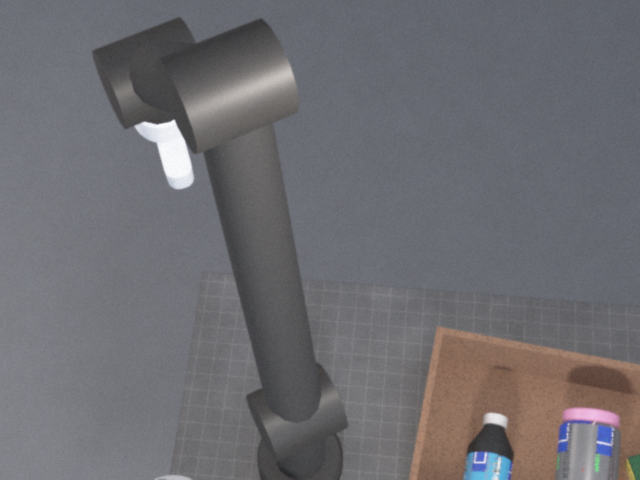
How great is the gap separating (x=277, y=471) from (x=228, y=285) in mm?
281

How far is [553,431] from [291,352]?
1.532ft

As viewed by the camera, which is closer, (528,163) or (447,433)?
(447,433)

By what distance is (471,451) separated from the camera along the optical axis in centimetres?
141.8

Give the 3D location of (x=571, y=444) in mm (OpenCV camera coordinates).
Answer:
(296, 240, 1384)

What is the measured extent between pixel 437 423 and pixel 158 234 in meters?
1.00

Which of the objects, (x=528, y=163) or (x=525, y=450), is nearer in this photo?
(x=525, y=450)

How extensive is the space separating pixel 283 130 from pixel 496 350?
3.567ft

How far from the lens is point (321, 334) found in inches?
60.85

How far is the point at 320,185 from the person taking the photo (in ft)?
7.82

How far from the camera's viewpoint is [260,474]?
56.07 inches

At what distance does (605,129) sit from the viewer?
244.5 cm

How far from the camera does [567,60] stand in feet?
8.31

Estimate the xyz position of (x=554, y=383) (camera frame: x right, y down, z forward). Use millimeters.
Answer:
(300, 184, 1506)

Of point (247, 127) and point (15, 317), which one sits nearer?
point (247, 127)

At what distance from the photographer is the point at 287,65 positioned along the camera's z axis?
891mm

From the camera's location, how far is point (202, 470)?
1.46m

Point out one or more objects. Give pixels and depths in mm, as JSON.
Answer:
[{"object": "jar", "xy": [588, 445], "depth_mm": 1374}]
